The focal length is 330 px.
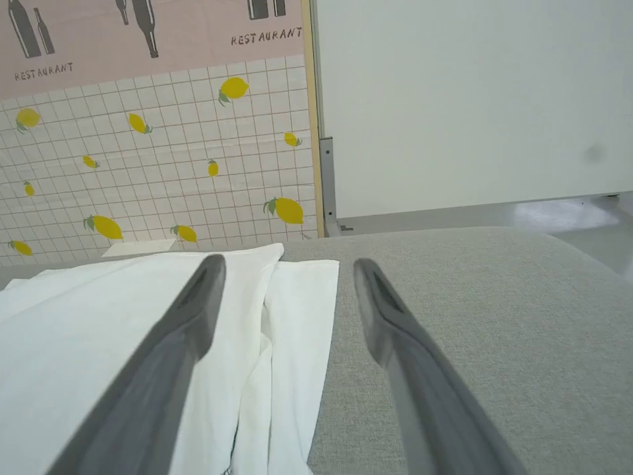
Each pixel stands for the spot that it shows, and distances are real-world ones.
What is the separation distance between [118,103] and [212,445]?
913mm

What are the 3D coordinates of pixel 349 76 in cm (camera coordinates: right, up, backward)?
(9.6, 47.9, -97.6)

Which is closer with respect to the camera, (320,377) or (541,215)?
(320,377)

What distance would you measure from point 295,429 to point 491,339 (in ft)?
0.643

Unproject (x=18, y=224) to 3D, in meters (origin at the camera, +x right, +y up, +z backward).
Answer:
(-1.002, 0.043, -0.961)

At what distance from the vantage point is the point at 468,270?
39.6 cm

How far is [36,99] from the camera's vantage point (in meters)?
0.786

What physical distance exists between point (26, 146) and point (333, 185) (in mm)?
950

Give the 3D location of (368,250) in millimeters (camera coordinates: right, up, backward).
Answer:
(67, -17, -437)

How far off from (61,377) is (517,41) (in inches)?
49.76

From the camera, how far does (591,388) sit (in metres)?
0.263

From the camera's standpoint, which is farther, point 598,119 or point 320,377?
point 598,119

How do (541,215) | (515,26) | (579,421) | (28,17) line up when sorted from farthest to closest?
(541,215), (515,26), (28,17), (579,421)

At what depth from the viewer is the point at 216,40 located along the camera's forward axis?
2.497ft

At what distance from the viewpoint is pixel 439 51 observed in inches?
37.93

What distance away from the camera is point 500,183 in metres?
1.174

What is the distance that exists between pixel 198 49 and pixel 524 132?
1.011 metres

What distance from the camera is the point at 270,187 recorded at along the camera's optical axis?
943 millimetres

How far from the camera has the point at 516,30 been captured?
37.47 inches

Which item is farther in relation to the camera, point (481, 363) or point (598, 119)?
point (598, 119)

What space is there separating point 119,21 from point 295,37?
43.4cm

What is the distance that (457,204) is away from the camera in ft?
3.940

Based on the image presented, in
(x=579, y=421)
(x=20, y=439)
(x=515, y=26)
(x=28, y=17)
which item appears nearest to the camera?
(x=20, y=439)
